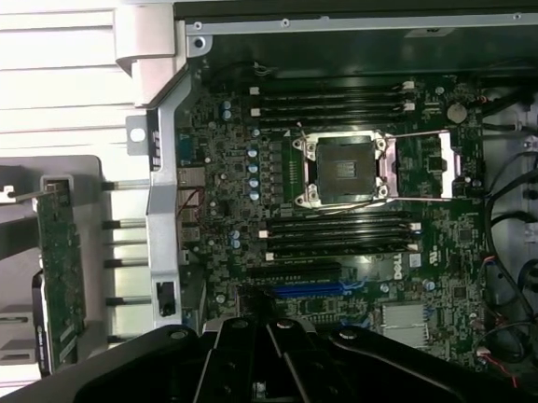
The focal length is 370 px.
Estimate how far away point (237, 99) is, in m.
0.355
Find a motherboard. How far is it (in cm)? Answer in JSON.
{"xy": [331, 193], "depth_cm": 36.0}
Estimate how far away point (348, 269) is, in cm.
36.5
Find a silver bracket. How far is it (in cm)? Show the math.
Pixel: (149, 36)
Endpoints: (148, 4), (154, 106)
Apparent size = √((154 - 148)² + (106 - 4)²) = 102 px
Actual size ≈ 5.6 cm
Distance from the camera = focal length · actual size / apparent size = 370 · 5.6 / 102 = 20.3 cm
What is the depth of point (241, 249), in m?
0.361
